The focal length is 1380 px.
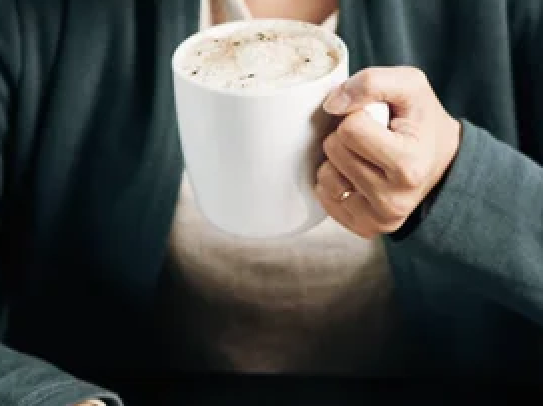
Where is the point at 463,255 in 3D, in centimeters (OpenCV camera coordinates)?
(14, 4, 98)

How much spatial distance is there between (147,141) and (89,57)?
0.29 feet

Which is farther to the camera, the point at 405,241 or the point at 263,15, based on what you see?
the point at 263,15

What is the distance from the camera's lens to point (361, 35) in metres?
1.17

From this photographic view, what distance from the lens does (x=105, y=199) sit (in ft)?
4.02

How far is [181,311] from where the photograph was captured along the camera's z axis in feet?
4.20

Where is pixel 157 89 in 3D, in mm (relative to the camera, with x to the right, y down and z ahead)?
(-98, -98, 1187)

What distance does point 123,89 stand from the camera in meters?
1.19

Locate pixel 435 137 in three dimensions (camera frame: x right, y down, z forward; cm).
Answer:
(11, -4, 93)

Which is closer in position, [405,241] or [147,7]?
[405,241]

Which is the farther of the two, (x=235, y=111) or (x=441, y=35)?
(x=441, y=35)

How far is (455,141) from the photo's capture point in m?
0.96

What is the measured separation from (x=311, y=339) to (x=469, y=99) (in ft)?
0.89

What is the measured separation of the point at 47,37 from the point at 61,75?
0.11ft

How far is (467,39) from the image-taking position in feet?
3.86

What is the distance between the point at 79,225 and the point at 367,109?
1.50ft

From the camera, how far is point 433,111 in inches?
36.5

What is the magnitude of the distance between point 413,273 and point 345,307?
0.09 m

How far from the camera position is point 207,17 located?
1.20m

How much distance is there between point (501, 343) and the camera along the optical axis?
126cm

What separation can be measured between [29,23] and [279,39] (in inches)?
12.9
